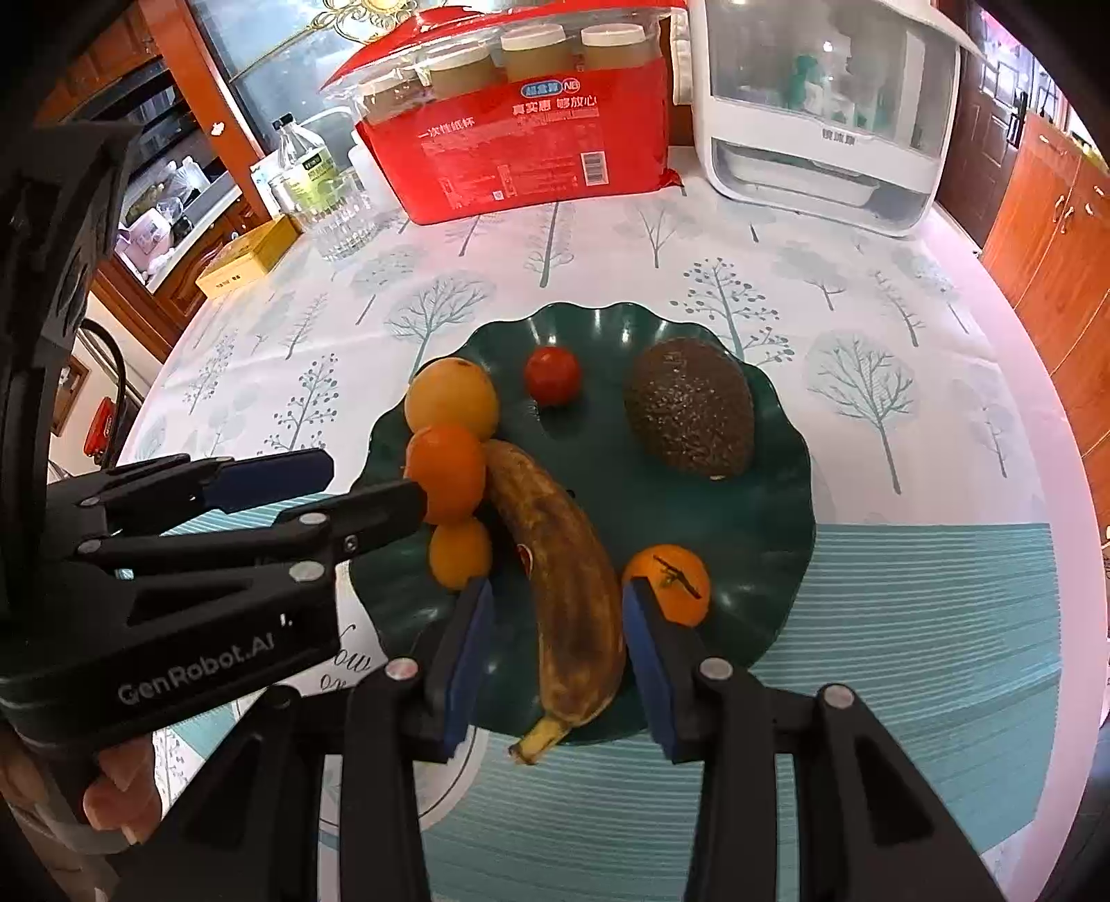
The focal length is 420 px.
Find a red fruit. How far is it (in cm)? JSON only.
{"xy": [553, 374], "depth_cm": 23.0}
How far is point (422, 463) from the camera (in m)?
0.175
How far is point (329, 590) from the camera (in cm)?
7.1
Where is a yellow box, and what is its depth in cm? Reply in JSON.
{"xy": [256, 252], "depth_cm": 42.8}
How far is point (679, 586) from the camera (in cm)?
16.1
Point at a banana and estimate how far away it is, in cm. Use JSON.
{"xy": [576, 590], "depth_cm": 15.9}
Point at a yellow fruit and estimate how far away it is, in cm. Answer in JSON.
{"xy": [452, 389], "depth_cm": 20.8}
